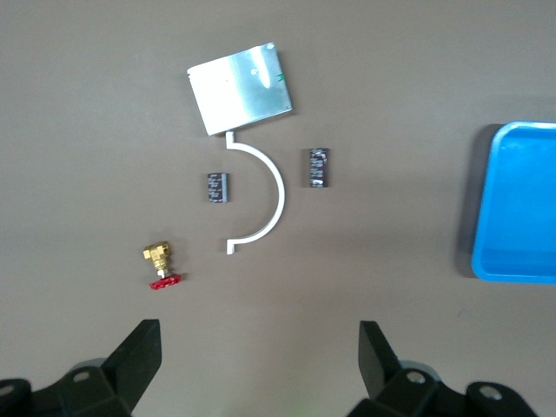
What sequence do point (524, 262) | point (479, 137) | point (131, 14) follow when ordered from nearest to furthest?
1. point (131, 14)
2. point (479, 137)
3. point (524, 262)

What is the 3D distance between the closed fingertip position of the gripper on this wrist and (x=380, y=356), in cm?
6.6

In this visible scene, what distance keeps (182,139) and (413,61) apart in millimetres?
385

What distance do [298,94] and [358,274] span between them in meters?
0.320

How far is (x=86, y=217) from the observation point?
56.3 cm

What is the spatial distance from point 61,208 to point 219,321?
1.084 ft

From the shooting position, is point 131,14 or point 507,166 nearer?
point 131,14

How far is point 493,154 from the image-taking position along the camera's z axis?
1.705 feet

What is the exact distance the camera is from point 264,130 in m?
0.540

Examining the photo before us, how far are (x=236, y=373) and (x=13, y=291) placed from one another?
422mm

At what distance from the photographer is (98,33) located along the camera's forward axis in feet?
1.660

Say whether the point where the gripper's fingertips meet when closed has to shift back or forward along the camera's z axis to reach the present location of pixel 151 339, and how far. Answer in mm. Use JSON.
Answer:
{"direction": "back", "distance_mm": 22}

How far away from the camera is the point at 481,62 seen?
522 millimetres

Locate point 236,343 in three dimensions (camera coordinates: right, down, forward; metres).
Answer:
(-0.081, 0.240, 0.615)

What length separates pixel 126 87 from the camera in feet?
1.714

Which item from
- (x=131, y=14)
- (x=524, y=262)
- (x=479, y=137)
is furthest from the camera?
(x=524, y=262)

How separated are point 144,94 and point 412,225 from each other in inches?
19.19

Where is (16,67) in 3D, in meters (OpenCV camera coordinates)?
(-0.406, -0.222, 0.513)

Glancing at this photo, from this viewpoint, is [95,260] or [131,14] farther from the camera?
[95,260]

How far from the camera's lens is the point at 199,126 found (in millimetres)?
537

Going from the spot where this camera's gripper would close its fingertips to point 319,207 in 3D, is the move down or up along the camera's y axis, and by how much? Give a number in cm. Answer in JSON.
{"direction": "up", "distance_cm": 7.1}

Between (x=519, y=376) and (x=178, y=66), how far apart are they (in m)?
0.824

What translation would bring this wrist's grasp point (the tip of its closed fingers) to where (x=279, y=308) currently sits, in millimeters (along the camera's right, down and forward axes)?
(8, 110, 437)

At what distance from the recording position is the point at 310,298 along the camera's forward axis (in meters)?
0.598

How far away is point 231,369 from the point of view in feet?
2.051

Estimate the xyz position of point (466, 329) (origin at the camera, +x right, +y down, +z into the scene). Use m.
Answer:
(0.342, 0.217, 0.616)
